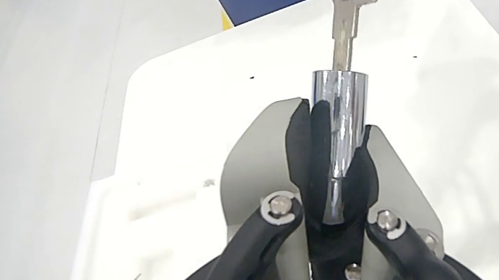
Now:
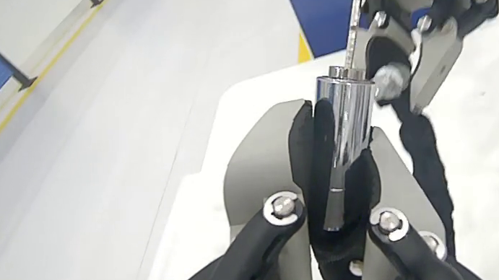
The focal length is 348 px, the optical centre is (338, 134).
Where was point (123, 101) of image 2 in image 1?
[26, 84]
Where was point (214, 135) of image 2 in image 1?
[126, 125]
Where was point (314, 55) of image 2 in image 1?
[234, 23]
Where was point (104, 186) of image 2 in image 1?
[20, 184]
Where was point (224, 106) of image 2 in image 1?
[134, 89]
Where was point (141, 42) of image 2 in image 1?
[38, 14]
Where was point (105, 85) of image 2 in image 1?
[2, 68]
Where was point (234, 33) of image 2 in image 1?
out of view
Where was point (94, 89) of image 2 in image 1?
out of view
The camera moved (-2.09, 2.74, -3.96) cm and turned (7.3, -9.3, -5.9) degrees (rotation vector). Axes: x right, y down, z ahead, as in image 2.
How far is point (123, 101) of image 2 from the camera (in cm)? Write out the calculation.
Same point in image 1: (26, 84)
Lens distortion: too large to triangulate
Depth by eye ≈ 212.0 cm
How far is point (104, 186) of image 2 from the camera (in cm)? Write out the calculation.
Same point in image 1: (20, 184)
Lens distortion: too large to triangulate
Depth by eye ≈ 163.3 cm
